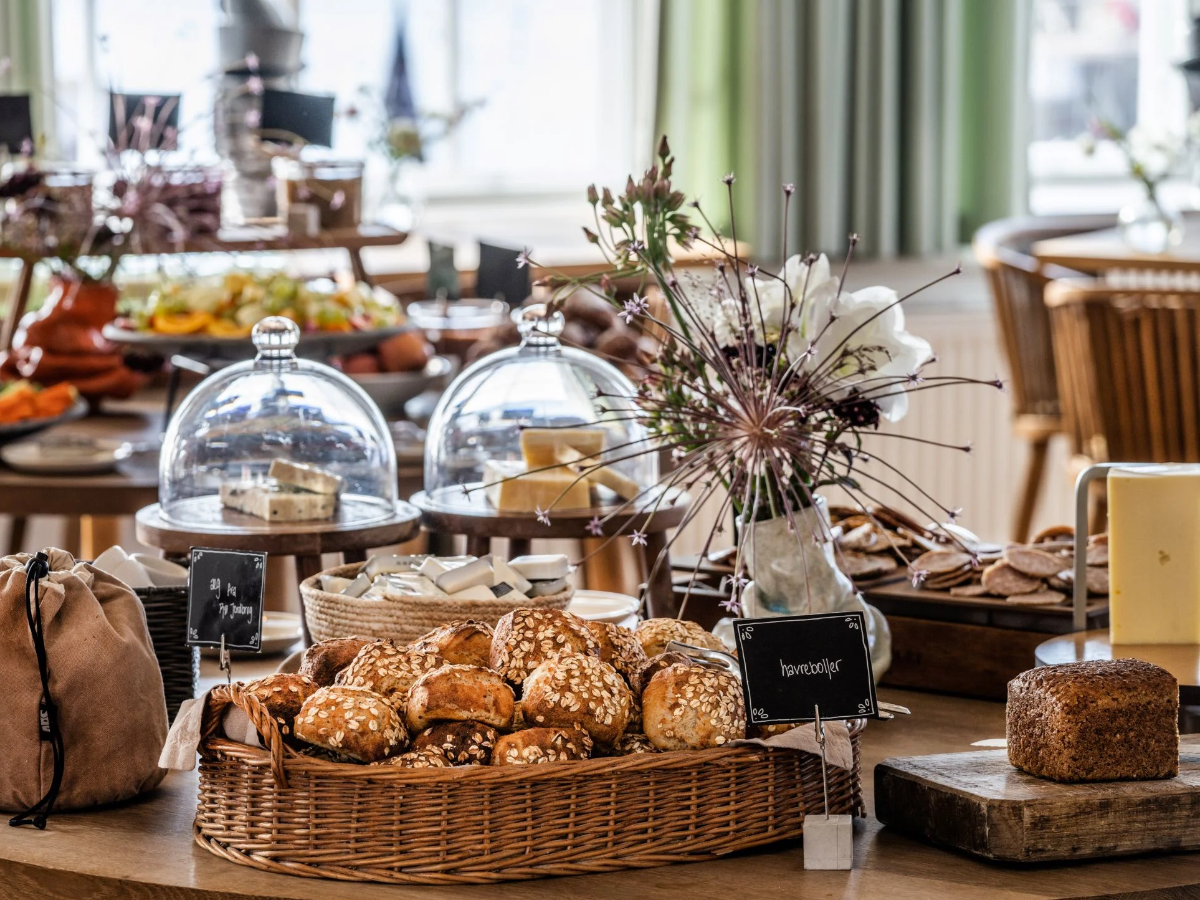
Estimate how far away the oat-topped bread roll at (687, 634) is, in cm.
282.9
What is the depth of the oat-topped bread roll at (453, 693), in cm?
264.8
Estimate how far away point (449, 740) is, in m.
2.624
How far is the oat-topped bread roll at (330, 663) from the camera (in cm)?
276.3
